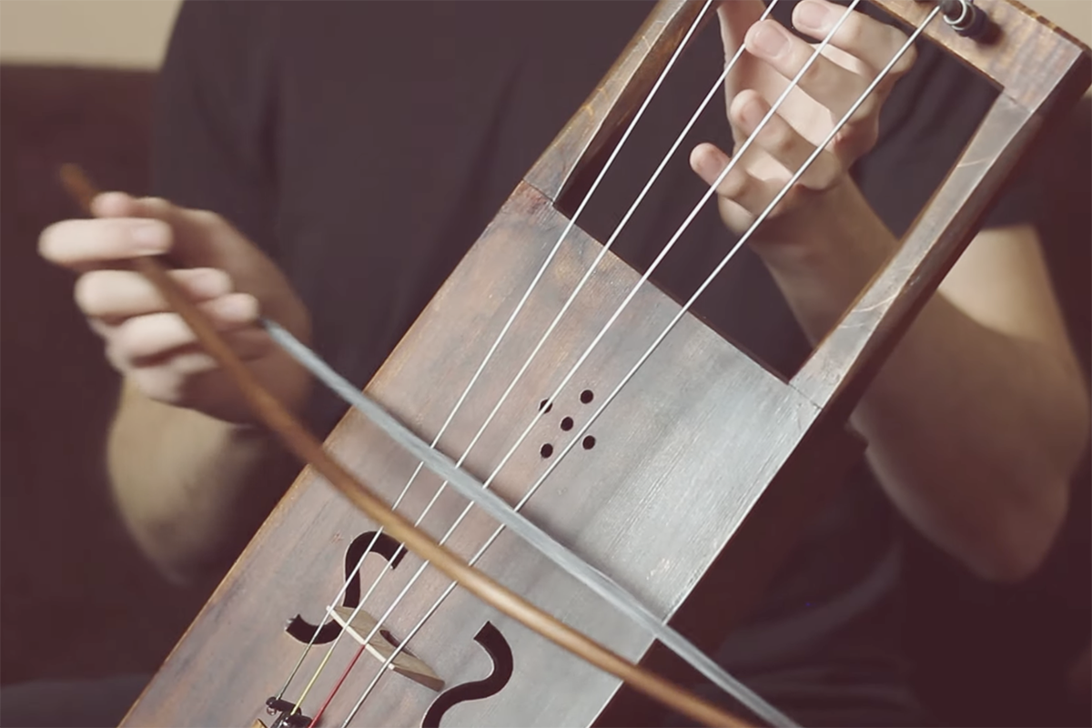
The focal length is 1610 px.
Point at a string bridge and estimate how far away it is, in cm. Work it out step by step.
Pixel: (387, 647)
Edge pixels: (334, 608), (442, 689)
Size in the image = sqrt((442 - 334)**2 + (689 - 608)**2) = 135 px
Physical size ~ 6.3 cm
Distance = focal length * physical size / size in the image = 1610 * 6.3 / 135 = 75.1 cm
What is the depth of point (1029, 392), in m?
1.013
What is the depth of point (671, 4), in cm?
75.5
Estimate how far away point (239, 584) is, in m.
0.797
